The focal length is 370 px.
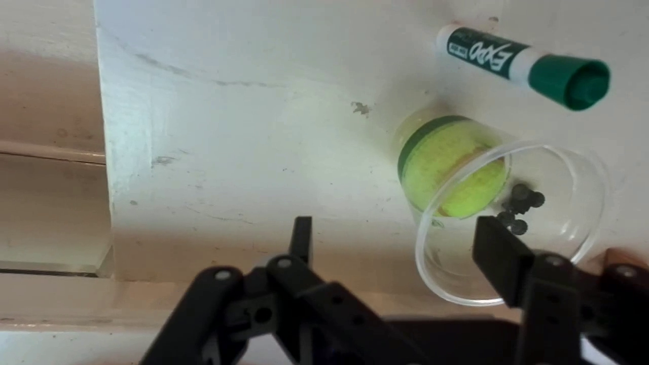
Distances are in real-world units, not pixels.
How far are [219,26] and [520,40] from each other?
18.6 cm

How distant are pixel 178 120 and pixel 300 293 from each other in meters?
0.180

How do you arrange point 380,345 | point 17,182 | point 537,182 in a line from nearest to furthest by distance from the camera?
point 380,345 < point 537,182 < point 17,182

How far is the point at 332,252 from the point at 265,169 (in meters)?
0.095

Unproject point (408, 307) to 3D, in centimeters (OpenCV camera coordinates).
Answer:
(7.0, 10.4, 31.7)

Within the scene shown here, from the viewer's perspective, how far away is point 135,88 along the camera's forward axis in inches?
8.89

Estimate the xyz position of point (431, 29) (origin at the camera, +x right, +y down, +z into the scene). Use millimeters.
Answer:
(64, -95, 227)

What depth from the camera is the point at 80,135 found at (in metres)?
0.440

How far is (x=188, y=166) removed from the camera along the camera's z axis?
0.255 meters

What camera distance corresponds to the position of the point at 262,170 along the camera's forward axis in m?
0.264

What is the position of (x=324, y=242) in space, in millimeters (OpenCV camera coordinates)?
(-2, 46, 303)

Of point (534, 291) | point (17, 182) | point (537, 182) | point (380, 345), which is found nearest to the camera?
point (380, 345)

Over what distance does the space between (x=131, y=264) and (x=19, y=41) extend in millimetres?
290

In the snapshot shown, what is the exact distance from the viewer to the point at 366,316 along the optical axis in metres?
0.088

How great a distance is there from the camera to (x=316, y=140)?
25.7 cm

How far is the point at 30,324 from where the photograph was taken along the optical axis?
0.700 ft

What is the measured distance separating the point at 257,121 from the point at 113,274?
0.172m

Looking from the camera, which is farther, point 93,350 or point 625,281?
point 93,350

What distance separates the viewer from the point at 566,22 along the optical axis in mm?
236

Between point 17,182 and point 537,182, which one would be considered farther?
point 17,182

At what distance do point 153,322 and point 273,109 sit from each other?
153 mm

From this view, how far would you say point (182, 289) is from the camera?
0.293 metres

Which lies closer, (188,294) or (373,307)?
(188,294)
